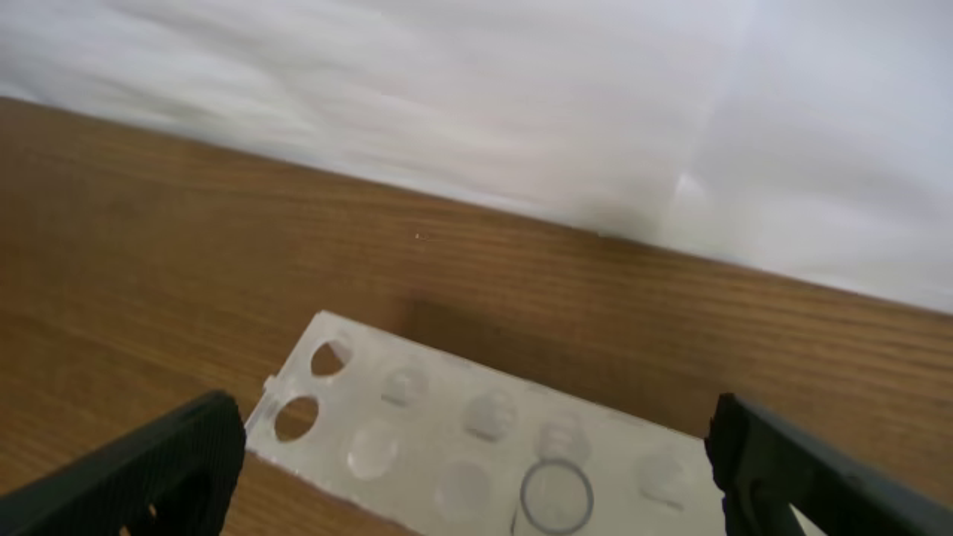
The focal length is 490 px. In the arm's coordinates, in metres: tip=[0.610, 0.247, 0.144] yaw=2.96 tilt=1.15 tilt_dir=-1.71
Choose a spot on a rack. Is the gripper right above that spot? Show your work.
Rack: pixel (402, 425)
Going straight down, the gripper lands at: (490, 496)
Gap right in the picture ≈ -0.029 m
Gap up in the picture ≈ 0.021 m
Picture right, in the arm's axes = (cos(yaw), sin(yaw)) = (cos(2.96), sin(2.96)) = (-0.984, 0.181)
Picture up, in the arm's axes = (-sin(yaw), cos(yaw)) = (-0.181, -0.984)
Move = gap right × picture right + gap up × picture up = -0.029 × (-0.984, 0.181) + 0.021 × (-0.181, -0.984) = (0.025, -0.026) m
Goal = tip + move = (0.610, 0.247) + (0.025, -0.026) = (0.635, 0.221) m
Length of the move = √(0.025² + (-0.026)²) = 0.036 m
Lined up (within 0.02 m)? 0.036 ≥ 0.02, so no
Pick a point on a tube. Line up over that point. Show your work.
Tube: pixel (554, 496)
Going straight down, the gripper lands at: (490, 496)
Gap right in the picture ≈ 0.019 m
Gap up in the picture ≈ 0.000 m
Picture right, in the arm's axes = (cos(yaw), sin(yaw)) = (cos(2.96), sin(2.96)) = (-0.984, 0.181)
Picture up, in the arm's axes = (-sin(yaw), cos(yaw)) = (-0.181, -0.984)
Move = gap right × picture right + gap up × picture up = 0.019 × (-0.984, 0.181) + 0.000 × (-0.181, -0.984) = (-0.019, 0.003) m
Goal = tip + move = (0.610, 0.247) + (-0.019, 0.003) = (0.591, 0.250) m
Length of the move = √((-0.019)² + 0.003²) = 0.019 m
Already lined up (within 0.02 m)? 0.019 < 0.02, so yes
